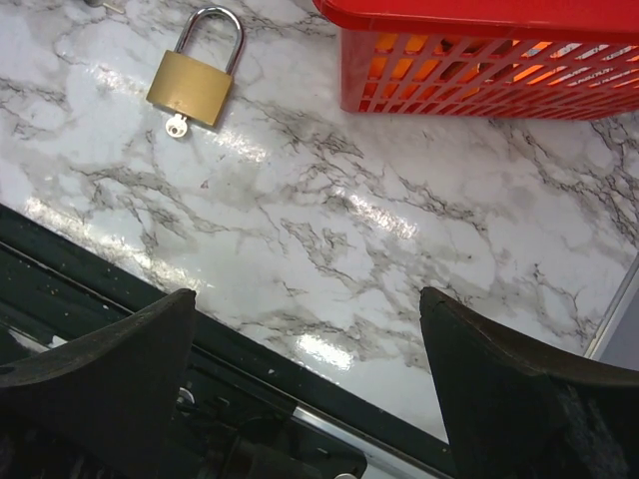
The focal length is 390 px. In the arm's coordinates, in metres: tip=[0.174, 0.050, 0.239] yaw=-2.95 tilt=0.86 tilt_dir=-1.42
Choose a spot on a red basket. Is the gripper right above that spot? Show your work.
Red basket: at (533, 59)
Spot straight below the gripper: (306, 259)
Gap right in the picture ≈ 0.127 m
Gap up in the picture ≈ 0.117 m
Picture right, in the arm's axes = (cos(yaw), sin(yaw)) = (cos(-2.95), sin(-2.95)) = (-0.982, -0.190)
Picture up, in the arm's axes = (-sin(yaw), cos(yaw)) = (0.190, -0.982)
Move = gap right · picture right + gap up · picture up = 0.127 · (-0.982, -0.190) + 0.117 · (0.190, -0.982) = (-0.102, -0.139) m
New position = tip + move = (0.174, 0.050) + (-0.102, -0.139) = (0.072, -0.089) m
Distance to move = √((-0.102)² + (-0.139)²) = 0.172 m
Lined up (within 0.02 m)? 0.172 ≥ 0.02, so no
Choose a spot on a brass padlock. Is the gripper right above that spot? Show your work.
Brass padlock: at (192, 89)
Spot straight below the gripper: (306, 259)
Gap right in the picture ≈ -0.102 m
Gap up in the picture ≈ 0.157 m
Picture right, in the arm's axes = (cos(yaw), sin(yaw)) = (cos(-2.95), sin(-2.95)) = (-0.982, -0.190)
Picture up, in the arm's axes = (-sin(yaw), cos(yaw)) = (0.190, -0.982)
Move = gap right · picture right + gap up · picture up = -0.102 · (-0.982, -0.190) + 0.157 · (0.190, -0.982) = (0.130, -0.135) m
New position = tip + move = (0.174, 0.050) + (0.130, -0.135) = (0.304, -0.085) m
Distance to move = √(0.130² + (-0.135)²) = 0.187 m
Lined up (within 0.02 m)? 0.187 ≥ 0.02, so no
